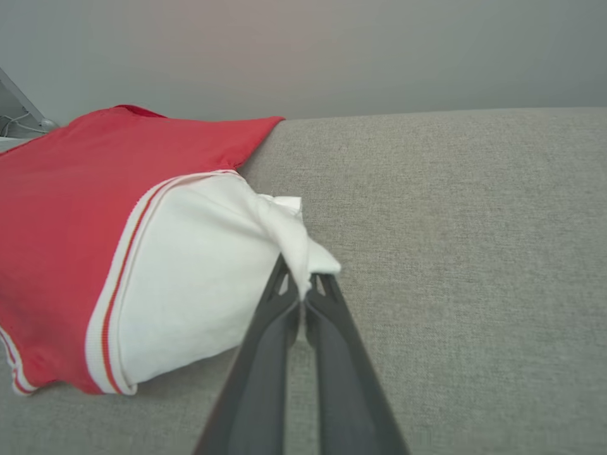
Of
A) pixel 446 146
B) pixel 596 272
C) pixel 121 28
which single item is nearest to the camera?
pixel 596 272

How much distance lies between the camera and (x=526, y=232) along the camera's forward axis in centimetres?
19.1

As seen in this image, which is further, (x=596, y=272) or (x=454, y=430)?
(x=596, y=272)

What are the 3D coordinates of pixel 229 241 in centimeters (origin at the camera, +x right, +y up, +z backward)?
(-3.1, -0.6, -13.0)

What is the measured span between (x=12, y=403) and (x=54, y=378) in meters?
0.040

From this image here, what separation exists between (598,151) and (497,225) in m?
0.116

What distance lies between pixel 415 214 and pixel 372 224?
0.029 metres

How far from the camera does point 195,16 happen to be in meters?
0.432

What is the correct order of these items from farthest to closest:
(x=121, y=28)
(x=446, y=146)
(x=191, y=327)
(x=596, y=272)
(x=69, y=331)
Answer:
(x=121, y=28), (x=446, y=146), (x=596, y=272), (x=69, y=331), (x=191, y=327)

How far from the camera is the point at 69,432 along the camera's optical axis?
15.4cm

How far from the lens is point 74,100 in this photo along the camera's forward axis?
0.613 metres

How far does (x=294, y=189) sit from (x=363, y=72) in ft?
1.006

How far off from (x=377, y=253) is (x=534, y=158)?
146 millimetres

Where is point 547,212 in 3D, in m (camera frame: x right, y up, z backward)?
(0.153, 0.009, -0.199)

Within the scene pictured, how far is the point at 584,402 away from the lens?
13.6 centimetres

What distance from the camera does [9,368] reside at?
0.179m

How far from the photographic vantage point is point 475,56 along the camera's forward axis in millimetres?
410

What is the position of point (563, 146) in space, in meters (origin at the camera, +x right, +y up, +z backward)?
(0.197, 0.062, -0.238)

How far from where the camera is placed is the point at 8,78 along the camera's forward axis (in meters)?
0.596

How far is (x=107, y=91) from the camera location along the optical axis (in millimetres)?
575

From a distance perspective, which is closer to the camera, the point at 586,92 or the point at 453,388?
the point at 453,388

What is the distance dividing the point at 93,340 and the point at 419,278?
167mm

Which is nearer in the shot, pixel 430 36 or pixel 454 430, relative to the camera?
pixel 454 430
